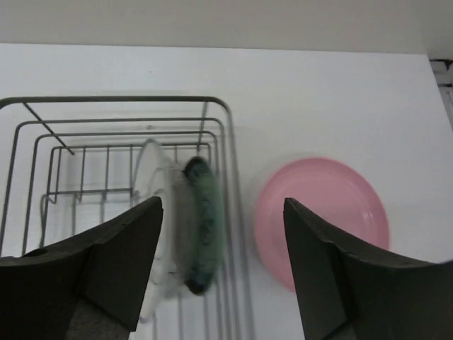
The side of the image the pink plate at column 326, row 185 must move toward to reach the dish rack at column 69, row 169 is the left.
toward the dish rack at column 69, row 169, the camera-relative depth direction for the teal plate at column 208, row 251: farther
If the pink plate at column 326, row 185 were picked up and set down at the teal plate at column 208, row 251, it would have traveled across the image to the left.
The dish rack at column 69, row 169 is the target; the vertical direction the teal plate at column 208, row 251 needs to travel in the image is up.
